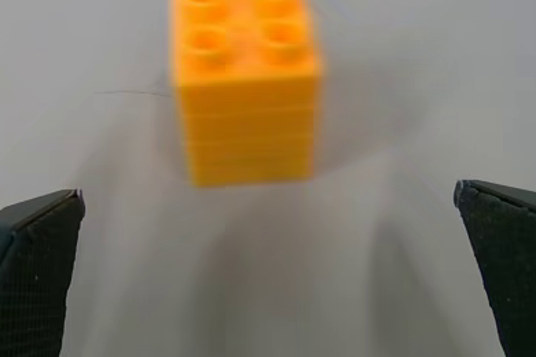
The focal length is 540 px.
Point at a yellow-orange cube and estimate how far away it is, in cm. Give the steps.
Position in the image: (245, 78)
Edges: (175, 86), (321, 75)
Span in the image = sqrt((321 - 175)**2 + (86 - 75)**2) = 146 px
Physical span ~ 3.0 cm
Distance from the camera = focal length * physical span / span in the image = 540 * 3.0 / 146 = 11.1 cm
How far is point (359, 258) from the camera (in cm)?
12.6
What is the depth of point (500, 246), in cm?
8.5
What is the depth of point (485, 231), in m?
0.09
